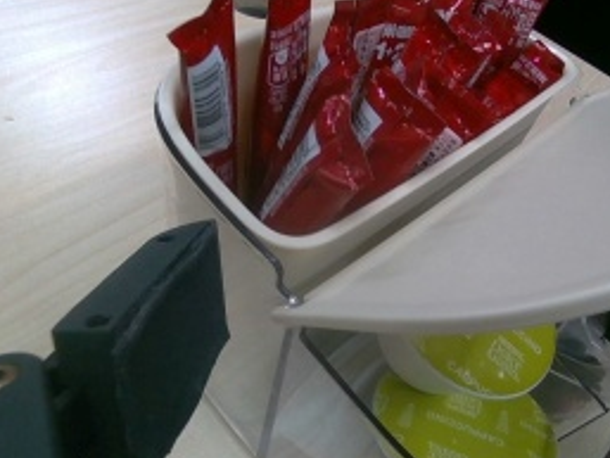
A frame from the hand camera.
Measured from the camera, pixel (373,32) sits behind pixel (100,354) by 3.8 inches.
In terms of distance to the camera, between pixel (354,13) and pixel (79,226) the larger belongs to pixel (79,226).
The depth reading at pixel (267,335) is 5.5 inches.
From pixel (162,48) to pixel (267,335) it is 12.0 inches.
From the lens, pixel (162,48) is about 15.0 inches away.
